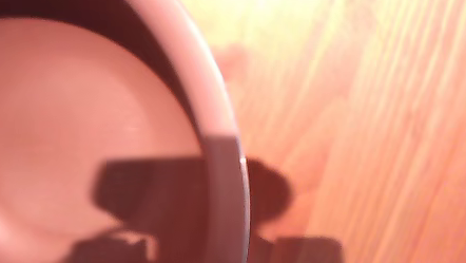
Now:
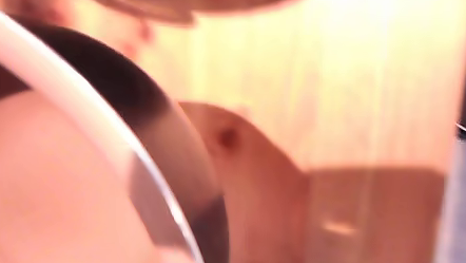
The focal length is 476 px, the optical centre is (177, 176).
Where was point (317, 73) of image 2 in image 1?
[373, 14]
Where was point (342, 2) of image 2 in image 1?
out of view
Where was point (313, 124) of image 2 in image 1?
[348, 92]
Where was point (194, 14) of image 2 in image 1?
out of view
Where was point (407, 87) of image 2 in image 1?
out of view
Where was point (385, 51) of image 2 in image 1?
out of view
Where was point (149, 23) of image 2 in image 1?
out of view
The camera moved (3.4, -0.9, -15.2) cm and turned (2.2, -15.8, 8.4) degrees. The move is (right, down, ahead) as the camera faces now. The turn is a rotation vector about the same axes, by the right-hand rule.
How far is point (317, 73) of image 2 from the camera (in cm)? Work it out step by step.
Match in image 1: (373, 14)
Lens distortion: small
With the camera's turn undone = (373, 14) rotated by (-2.2, 15.8, -8.4) degrees = (515, -32)
Disparity in x = 515 - 317 = 198 px
Pixels from centre = 515 - 177 = 338 px
Depth = (focal length * move right - pixels from centre * move ahead) / disparity = (476 * 3.4 - 338 * (-15.2)) / 198 = (1618.4 - (-5137.6)) / 198 = 6756 / 198 = 34.1 cm
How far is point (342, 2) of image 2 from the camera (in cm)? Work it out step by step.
Match in image 1: out of view, so can't triangulate
Estimated depth ~ 32.9 cm
